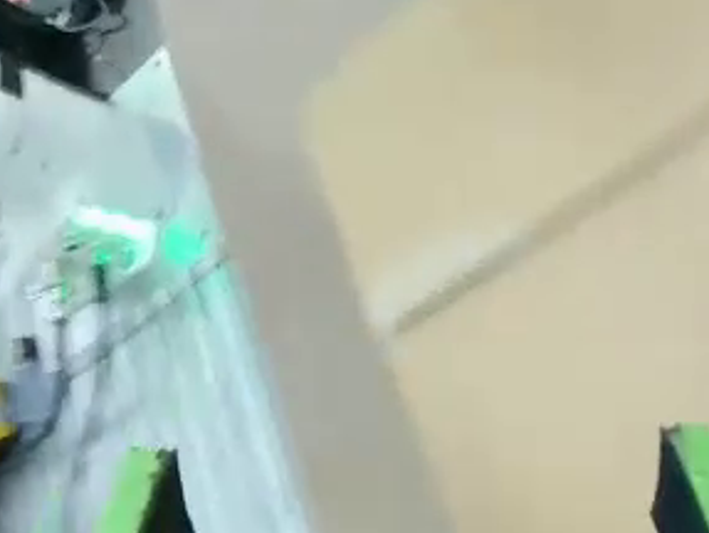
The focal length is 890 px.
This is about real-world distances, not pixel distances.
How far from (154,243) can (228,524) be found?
24.8 cm

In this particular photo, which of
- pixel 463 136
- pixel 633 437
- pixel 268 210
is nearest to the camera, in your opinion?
pixel 633 437

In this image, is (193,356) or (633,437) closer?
(633,437)

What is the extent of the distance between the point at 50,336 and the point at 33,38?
1494mm

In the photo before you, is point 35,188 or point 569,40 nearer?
point 569,40

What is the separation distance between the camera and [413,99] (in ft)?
1.116

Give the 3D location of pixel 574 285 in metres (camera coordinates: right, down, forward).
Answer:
(0.071, 0.006, 0.283)

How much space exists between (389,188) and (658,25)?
0.380ft

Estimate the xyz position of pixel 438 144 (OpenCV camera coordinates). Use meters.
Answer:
(0.031, -0.045, 0.327)

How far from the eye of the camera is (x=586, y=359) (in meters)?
0.275

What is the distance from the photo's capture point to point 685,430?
0.134 meters

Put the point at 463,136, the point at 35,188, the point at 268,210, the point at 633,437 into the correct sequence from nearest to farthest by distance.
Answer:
1. the point at 633,437
2. the point at 463,136
3. the point at 268,210
4. the point at 35,188

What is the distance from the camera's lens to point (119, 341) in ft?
2.517

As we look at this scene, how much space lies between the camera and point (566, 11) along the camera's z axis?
0.309m

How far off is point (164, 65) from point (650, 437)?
673 millimetres

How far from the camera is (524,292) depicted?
0.293 metres

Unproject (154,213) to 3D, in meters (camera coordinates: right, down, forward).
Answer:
(-0.171, -0.044, 0.750)

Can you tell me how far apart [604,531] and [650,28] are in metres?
0.168

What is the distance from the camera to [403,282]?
0.316 metres

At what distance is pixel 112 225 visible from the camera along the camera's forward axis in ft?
2.396

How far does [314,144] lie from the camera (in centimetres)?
35.7

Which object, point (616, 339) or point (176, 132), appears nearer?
point (616, 339)
